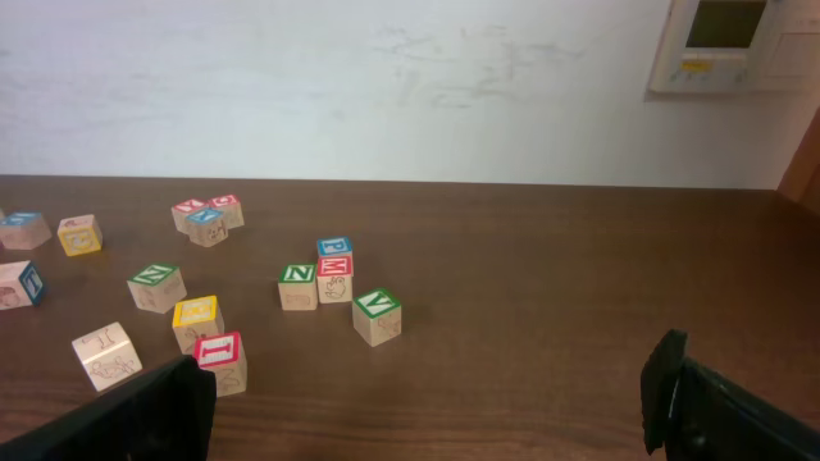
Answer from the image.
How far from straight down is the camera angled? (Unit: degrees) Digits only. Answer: 61
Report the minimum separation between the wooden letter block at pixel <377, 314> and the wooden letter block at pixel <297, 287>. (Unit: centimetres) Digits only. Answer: 4
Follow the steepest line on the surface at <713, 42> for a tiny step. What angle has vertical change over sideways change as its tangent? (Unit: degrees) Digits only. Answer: 88
